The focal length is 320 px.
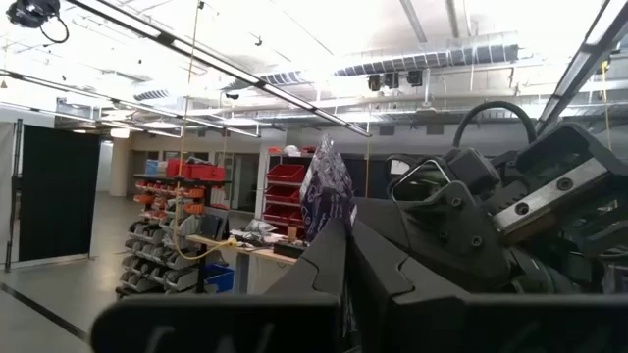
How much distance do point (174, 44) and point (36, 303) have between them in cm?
262.0

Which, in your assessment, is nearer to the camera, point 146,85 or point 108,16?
point 108,16

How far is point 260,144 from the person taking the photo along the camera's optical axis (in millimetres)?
5561

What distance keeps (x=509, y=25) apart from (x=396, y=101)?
6.184 ft

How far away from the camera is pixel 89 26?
354.2 centimetres

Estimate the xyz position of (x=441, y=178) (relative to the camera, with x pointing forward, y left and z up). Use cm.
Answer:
(22.4, -8.8, 0.0)

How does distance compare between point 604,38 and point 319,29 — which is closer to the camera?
point 604,38

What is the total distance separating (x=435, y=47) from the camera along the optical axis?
142.33 inches

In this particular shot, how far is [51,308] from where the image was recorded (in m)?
2.768

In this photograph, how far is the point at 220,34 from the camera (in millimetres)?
3644

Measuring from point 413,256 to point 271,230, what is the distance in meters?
2.828

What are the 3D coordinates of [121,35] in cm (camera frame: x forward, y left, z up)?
(373.0, 232.0, 170.7)

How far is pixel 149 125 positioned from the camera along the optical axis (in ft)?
17.072

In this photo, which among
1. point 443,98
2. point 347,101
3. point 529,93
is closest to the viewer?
point 529,93

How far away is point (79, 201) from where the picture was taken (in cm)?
401.7

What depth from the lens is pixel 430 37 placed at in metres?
3.577

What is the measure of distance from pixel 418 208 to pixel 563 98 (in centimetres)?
401.6

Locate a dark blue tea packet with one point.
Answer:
(326,191)
